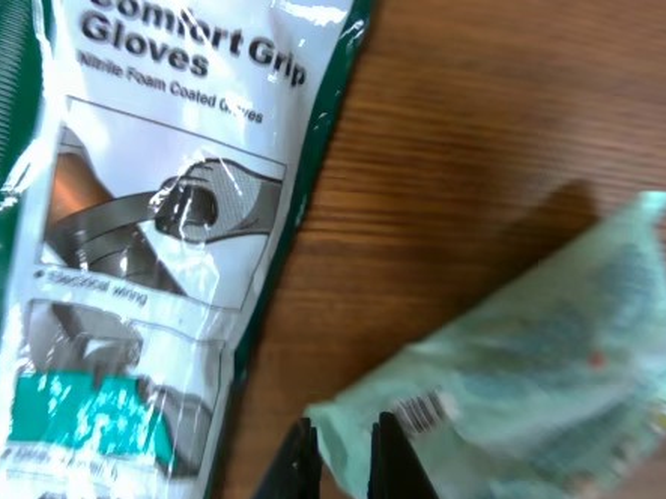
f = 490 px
From the lens, the barcode is about 13.7 centimetres away.
In the gripper's forward direction, the gap from the tips to the pale green packet measures 3.9 centimetres.
To grasp the pale green packet, the jaws have to slide right.
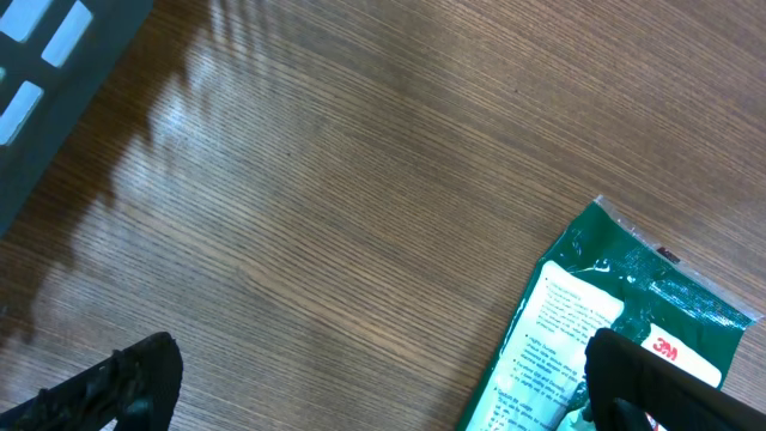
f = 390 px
From the lens, the green packet is about 22.8 centimetres away.
To grasp the green packet, the jaws have to slide right.
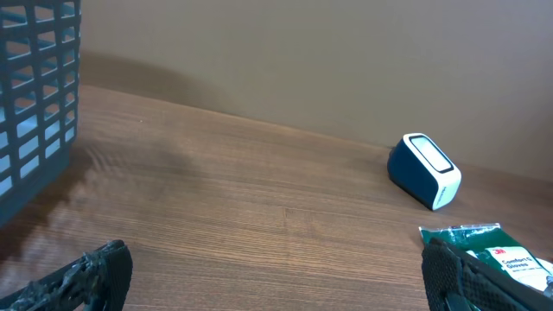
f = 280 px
From the lens, the packet is about 39.3 centimetres away.
To grasp the packet, the jaws have to slide right.
